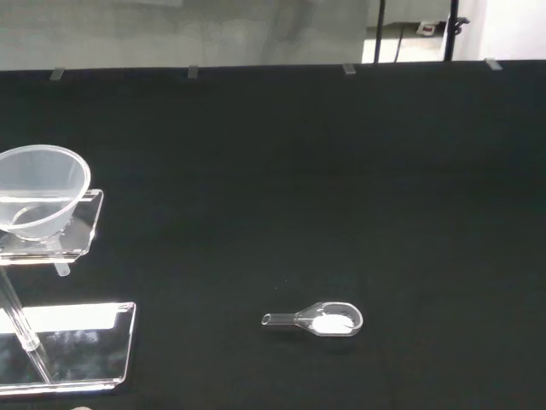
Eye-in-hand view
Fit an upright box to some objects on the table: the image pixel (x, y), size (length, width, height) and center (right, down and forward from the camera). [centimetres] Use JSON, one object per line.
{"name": "clear glass flask", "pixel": [331, 319], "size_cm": [10.5, 3.0, 1.8], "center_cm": [4.3, 12.4, 55.8]}

